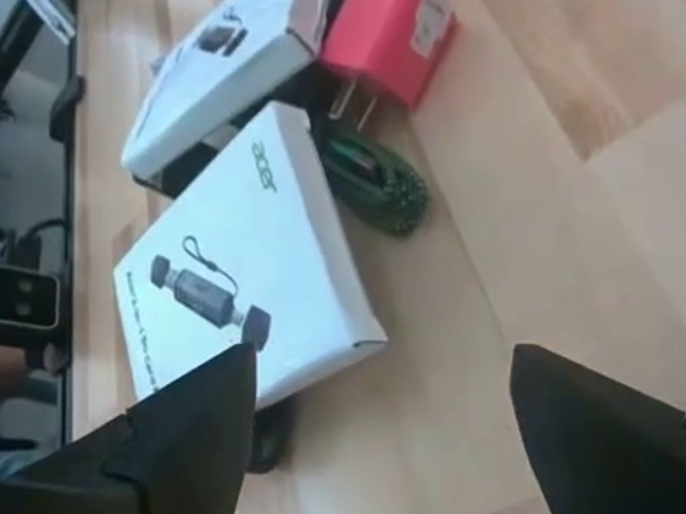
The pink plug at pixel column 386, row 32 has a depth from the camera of 19.8cm.
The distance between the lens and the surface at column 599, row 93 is 17.3cm.
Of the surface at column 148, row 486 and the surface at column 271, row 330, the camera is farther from the surface at column 271, row 330.
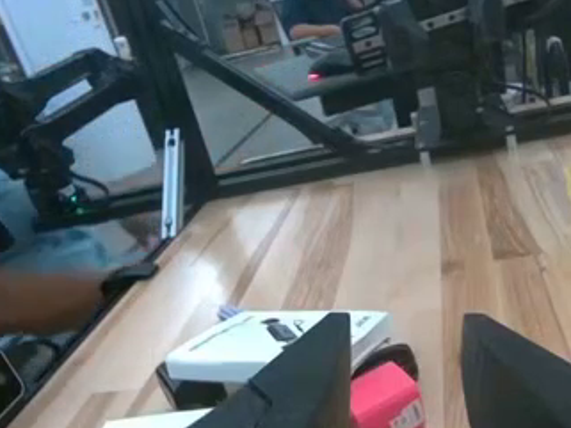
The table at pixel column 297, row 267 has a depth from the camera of 54.9cm.
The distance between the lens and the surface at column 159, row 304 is 56.2cm.
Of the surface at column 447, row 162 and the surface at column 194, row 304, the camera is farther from the surface at column 447, row 162.
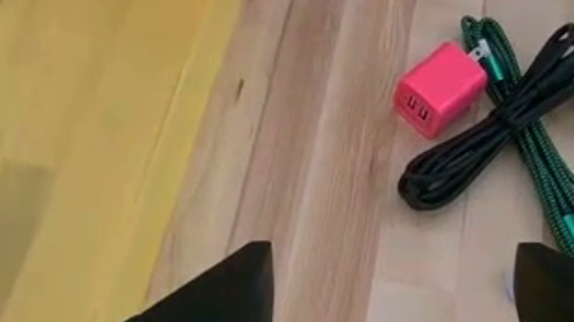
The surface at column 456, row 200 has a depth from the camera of 32.6cm.
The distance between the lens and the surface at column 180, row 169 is 33.1cm.
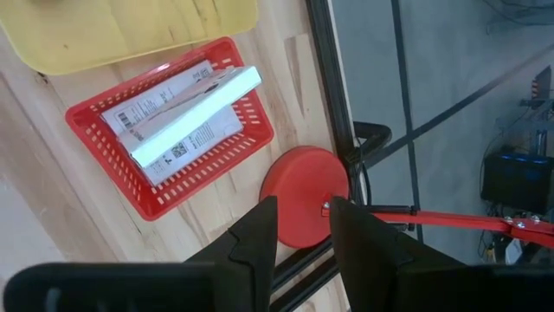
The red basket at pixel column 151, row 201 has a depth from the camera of 26.8cm.
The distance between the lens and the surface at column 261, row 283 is 7.0cm.
